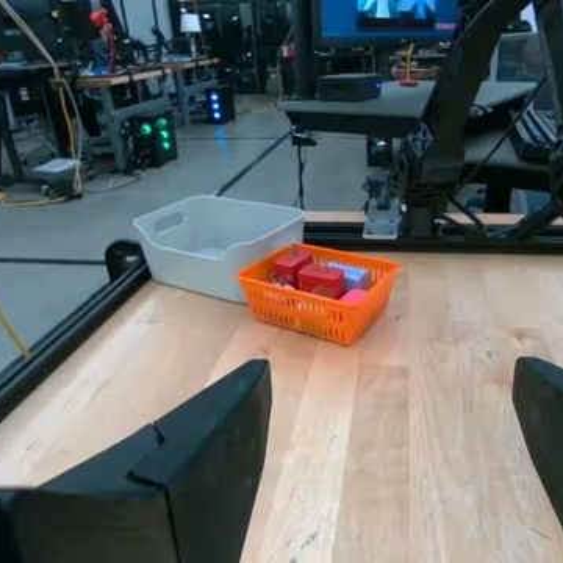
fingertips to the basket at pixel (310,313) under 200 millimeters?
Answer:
nope
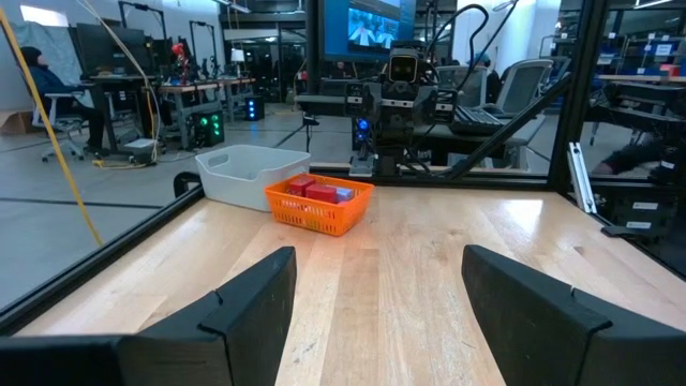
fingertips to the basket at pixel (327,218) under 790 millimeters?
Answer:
yep
